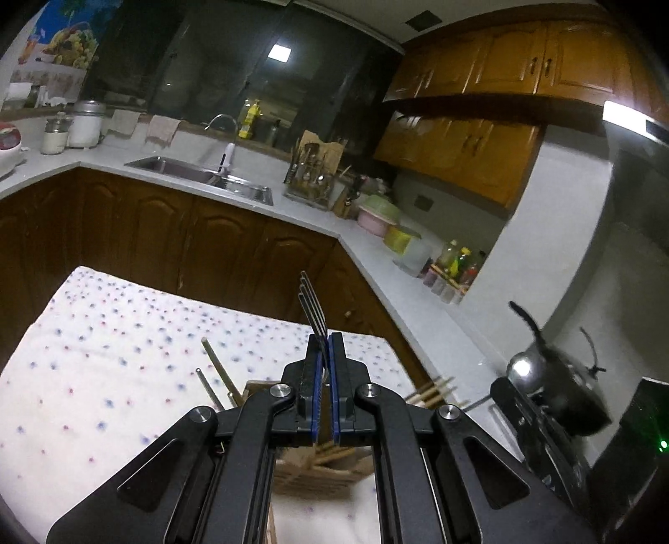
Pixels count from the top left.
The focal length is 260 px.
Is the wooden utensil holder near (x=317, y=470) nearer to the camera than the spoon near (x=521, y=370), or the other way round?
It's the spoon.

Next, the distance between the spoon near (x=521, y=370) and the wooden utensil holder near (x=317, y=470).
Around 7.6 inches, point to point.

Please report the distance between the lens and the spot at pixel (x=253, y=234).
Roughly 45.4 inches.

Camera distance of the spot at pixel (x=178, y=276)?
Looks like 45.6 inches.

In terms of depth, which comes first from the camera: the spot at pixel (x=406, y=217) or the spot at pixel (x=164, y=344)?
That's the spot at pixel (x=164, y=344).

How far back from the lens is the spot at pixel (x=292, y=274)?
I'd estimate 51.4 inches.

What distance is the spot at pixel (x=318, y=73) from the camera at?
Approximately 55.2 inches.

